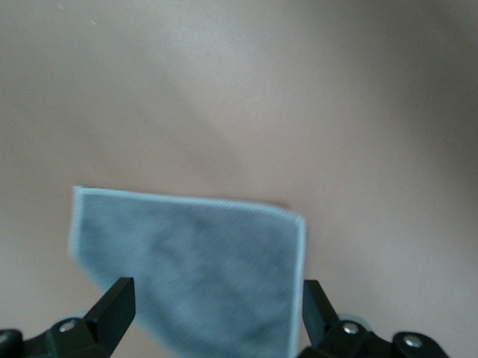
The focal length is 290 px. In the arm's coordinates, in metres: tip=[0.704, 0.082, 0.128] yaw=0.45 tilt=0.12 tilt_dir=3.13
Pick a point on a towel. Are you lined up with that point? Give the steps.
Towel: pixel (214, 265)
Spot straight below the gripper: (241, 232)
Error right in the picture ≈ -0.027 m
Error up in the picture ≈ -0.033 m
Picture right, in the arm's axes = (cos(yaw), sin(yaw)) = (cos(0.45), sin(0.45)) = (0.900, 0.435)
Picture up, in the arm's axes = (-sin(yaw), cos(yaw)) = (-0.435, 0.900)
Move = error right * picture right + error up * picture up = -0.027 * (0.900, 0.435) + (-0.033) * (-0.435, 0.900) = (-0.010, -0.041) m
Target = tip + move = (0.704, 0.082) + (-0.010, -0.041) = (0.694, 0.041) m
Distance to move = sqrt((-0.010)^2 + (-0.041)^2) = 0.042 m
Lined up (within 0.02 m)? 0.042 >= 0.02, so no
